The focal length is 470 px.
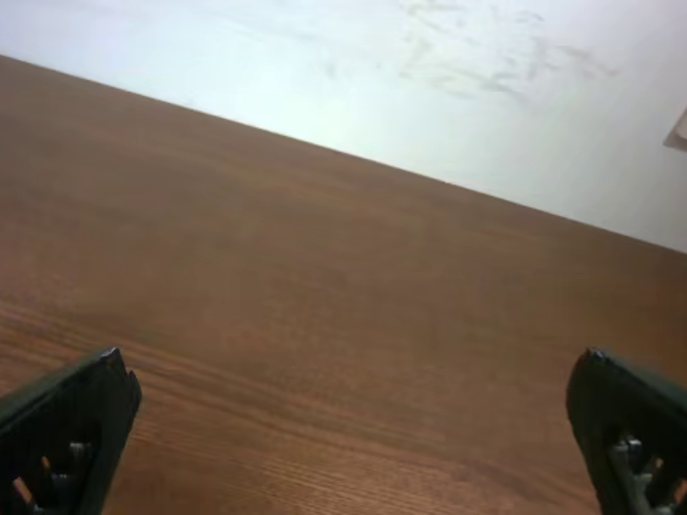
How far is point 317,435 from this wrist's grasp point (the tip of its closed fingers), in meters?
0.195

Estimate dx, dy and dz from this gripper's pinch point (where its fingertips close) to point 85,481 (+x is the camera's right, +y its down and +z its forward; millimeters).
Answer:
(-47, 5, -12)

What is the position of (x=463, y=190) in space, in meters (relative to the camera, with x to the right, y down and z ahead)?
(0.158, -0.088, 0.613)

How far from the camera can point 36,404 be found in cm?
7.0

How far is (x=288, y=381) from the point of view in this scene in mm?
302

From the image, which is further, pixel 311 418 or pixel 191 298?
pixel 191 298

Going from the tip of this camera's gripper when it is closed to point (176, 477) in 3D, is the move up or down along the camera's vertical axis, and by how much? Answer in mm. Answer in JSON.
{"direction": "down", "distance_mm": 78}

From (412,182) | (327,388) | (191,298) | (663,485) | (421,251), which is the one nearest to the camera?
(663,485)

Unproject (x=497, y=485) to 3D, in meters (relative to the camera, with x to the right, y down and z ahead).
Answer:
(0.093, 0.137, 0.277)

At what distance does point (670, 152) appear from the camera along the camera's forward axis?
56.1 cm

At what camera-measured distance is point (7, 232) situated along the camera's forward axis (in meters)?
0.349

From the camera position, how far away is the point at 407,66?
0.545 metres

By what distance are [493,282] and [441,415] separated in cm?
18.6

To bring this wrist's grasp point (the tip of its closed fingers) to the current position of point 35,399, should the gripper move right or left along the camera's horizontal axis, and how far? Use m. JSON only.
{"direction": "left", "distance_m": 0.048}

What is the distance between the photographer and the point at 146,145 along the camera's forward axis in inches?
19.95

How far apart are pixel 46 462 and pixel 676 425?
0.101 metres

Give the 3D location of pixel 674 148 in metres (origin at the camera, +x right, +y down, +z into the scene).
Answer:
(0.406, -0.134, 0.558)

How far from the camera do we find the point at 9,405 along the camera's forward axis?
68mm

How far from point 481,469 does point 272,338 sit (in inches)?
6.30

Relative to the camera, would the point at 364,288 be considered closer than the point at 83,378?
No

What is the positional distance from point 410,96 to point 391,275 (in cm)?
25.7

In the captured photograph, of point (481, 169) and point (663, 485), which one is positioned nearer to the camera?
point (663, 485)

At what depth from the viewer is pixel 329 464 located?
263 millimetres

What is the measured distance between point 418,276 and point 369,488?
0.700 ft

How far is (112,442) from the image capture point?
90mm

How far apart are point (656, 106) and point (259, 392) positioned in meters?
0.551

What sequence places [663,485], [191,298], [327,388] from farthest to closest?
[191,298]
[327,388]
[663,485]
